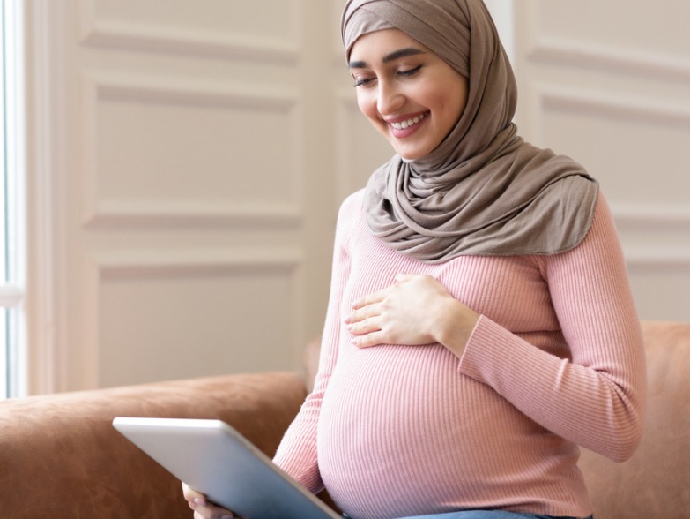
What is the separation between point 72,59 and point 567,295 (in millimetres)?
1350

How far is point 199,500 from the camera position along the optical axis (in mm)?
1385

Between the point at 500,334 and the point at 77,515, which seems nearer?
the point at 500,334

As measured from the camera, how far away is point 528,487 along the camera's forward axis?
1312mm

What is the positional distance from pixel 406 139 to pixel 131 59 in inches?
41.8

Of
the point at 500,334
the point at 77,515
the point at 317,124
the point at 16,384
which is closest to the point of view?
the point at 500,334

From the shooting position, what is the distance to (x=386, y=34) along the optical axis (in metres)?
1.43

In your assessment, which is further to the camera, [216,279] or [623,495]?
[216,279]

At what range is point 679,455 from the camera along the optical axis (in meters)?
1.71

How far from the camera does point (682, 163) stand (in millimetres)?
3149

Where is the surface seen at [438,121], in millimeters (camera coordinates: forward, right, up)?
(1439, 132, 194)

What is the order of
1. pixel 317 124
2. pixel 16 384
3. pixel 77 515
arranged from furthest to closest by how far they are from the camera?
pixel 317 124 → pixel 16 384 → pixel 77 515

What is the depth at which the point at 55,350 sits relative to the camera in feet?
7.25

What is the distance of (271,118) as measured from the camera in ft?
8.42

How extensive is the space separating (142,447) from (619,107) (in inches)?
78.9

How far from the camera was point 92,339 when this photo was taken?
2.25 m

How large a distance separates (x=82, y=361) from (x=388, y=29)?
1177 mm

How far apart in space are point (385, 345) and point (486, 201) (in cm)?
24

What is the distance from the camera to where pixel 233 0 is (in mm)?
2488

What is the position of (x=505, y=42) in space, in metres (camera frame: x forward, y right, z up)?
(2.60, 0.41, 0.55)

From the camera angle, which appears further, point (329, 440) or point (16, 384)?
point (16, 384)

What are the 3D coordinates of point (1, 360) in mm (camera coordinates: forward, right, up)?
(2204, -744, -219)

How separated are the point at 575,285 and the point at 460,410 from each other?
8.7 inches
